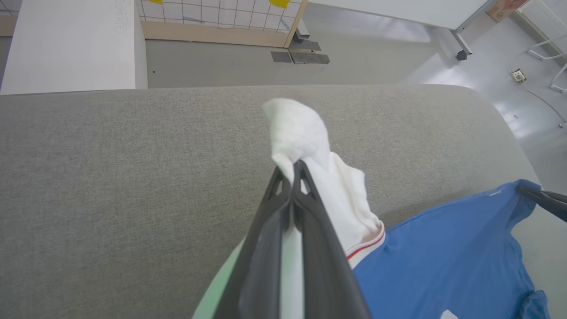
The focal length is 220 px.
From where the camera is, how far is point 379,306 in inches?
7.78

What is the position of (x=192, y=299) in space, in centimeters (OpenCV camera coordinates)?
(-6.7, 11.0, 15.5)

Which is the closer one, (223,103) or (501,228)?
(223,103)

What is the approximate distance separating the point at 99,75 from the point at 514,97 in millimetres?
2188

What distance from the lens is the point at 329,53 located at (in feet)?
2.993

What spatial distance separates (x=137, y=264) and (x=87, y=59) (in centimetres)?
47.4

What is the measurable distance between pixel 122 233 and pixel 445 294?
31.6 centimetres

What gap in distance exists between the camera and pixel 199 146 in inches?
8.15

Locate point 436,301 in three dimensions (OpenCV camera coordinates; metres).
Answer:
(0.159, 0.156, 0.214)

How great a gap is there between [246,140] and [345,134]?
5.04 inches

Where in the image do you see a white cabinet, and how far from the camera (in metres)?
(66,44), 0.415 metres

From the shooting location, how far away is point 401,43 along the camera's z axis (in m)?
1.162

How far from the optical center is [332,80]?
2.805 ft

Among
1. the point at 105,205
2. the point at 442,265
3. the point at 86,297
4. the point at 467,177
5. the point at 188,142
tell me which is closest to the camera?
the point at 86,297

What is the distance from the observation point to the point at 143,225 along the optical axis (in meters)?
0.164

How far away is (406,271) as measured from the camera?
0.215m

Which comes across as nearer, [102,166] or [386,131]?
[102,166]

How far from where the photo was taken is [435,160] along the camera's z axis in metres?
0.312
